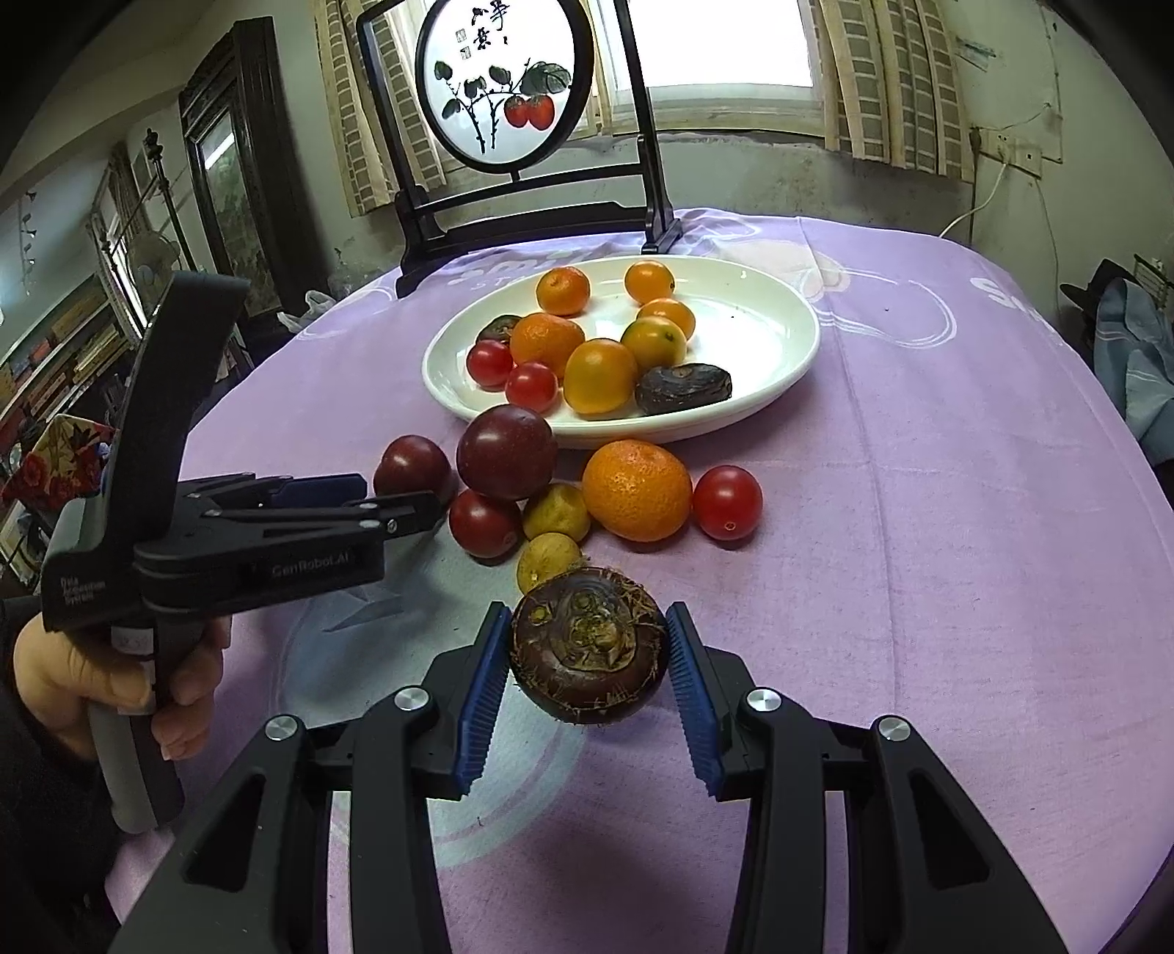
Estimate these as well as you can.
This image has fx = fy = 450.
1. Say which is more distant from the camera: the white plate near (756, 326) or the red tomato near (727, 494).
The white plate
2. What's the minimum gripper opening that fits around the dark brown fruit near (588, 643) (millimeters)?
39 millimeters
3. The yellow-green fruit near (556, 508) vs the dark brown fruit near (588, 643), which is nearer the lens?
The dark brown fruit
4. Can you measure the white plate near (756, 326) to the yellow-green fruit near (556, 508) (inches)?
8.3 inches
